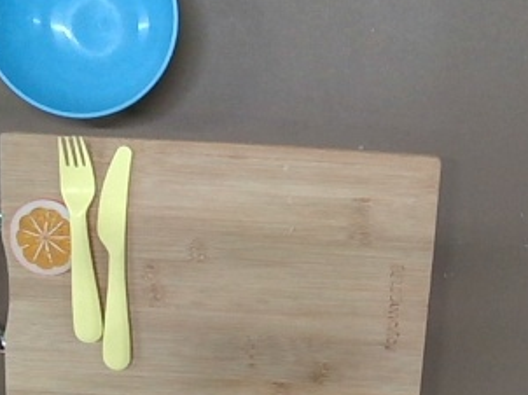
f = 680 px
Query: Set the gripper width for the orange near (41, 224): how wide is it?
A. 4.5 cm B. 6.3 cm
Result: A.
